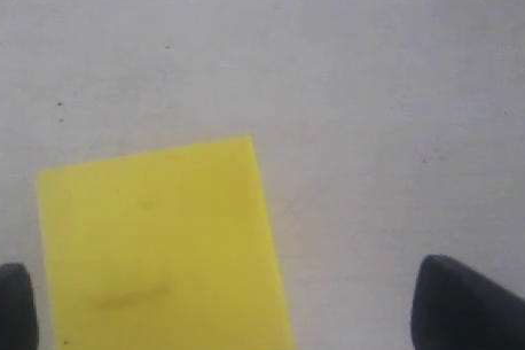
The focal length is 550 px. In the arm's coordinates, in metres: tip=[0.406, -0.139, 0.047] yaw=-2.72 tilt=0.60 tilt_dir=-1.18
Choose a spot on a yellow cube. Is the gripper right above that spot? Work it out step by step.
Yellow cube: pixel (162, 264)
Where the gripper would land: (214, 322)
Offset right in the picture ≈ -0.015 m
Offset up in the picture ≈ 0.015 m
Picture right, in the arm's axes = (cos(yaw), sin(yaw)) = (cos(-2.72), sin(-2.72)) = (-0.912, -0.409)
Picture up, in the arm's axes = (-sin(yaw), cos(yaw)) = (0.409, -0.912)
Move = offset right × picture right + offset up × picture up = -0.015 × (-0.912, -0.409) + 0.015 × (0.409, -0.912) = (0.020, -0.008) m
Target = tip + move = (0.406, -0.139) + (0.020, -0.008) = (0.426, -0.147) m
Distance to move = √(0.020² + (-0.008)²) = 0.022 m
Lined up (within 0.02 m)? 0.022 ≥ 0.02, so no
